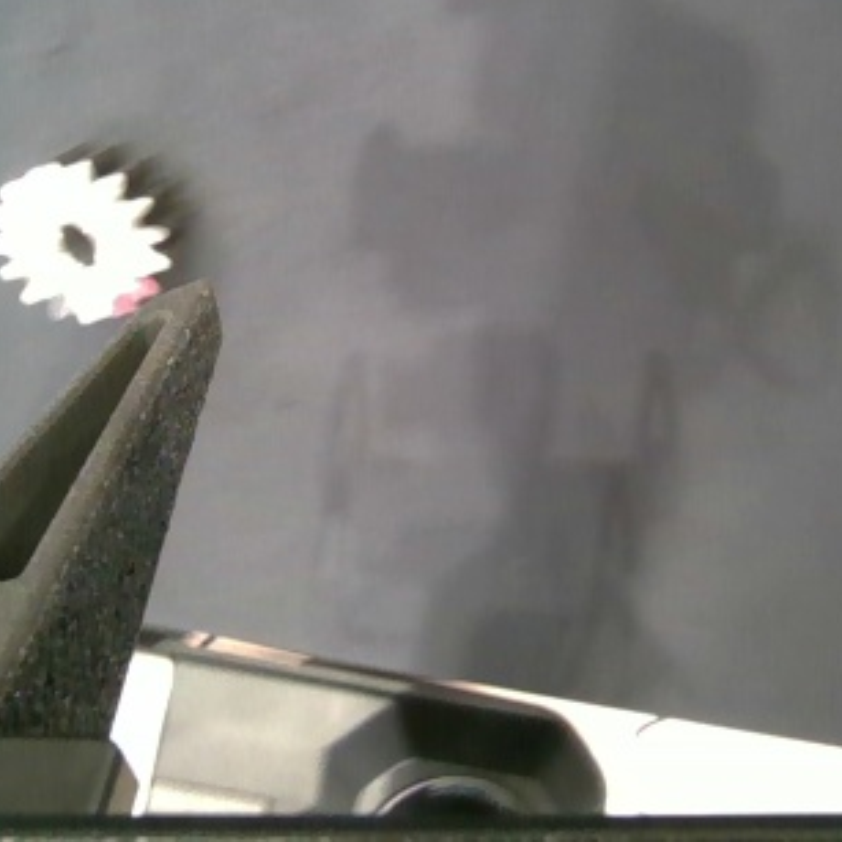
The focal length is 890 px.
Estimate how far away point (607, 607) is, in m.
0.35
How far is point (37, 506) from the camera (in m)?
0.09
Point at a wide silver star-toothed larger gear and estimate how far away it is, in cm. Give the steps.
Location: (75, 239)
Endpoints: (42, 164), (111, 317)
Apparent span = sqrt((111 - 42)^2 + (317 - 164)^2) = 168 px
True span ≈ 4.9 cm
Distance from the camera = focal length * true span / apparent span = 890 * 4.9 / 168 = 26.0 cm
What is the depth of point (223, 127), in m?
0.28
